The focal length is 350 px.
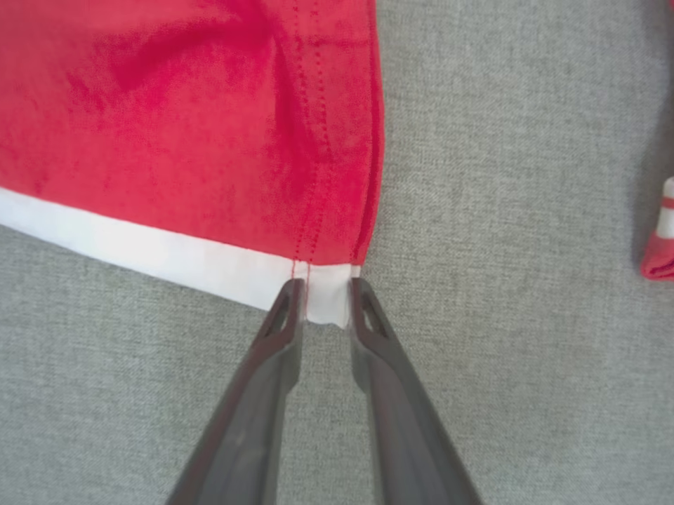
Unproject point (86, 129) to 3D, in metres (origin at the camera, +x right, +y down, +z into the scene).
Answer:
(-0.074, -0.036, 0.100)

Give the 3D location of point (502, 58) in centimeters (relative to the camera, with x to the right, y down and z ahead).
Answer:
(5.4, -6.3, 11.0)

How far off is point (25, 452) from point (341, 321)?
118 mm

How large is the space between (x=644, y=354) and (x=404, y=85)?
119 millimetres

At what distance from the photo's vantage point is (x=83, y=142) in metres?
0.10

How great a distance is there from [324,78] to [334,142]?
17 mm

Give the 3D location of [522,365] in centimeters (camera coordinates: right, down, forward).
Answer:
(6.1, 3.7, 11.2)

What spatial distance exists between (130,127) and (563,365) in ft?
0.51

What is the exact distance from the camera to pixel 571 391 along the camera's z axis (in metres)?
0.11

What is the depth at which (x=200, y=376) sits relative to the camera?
110mm

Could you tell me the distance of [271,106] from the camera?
10.0cm

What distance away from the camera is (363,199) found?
0.329 ft

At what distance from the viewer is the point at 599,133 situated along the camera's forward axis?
0.11 metres

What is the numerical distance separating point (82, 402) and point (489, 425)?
0.13m

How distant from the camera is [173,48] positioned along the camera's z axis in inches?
3.87

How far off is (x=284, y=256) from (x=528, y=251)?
7.7 centimetres

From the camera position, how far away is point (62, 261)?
4.21 inches

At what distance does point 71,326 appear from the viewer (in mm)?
108
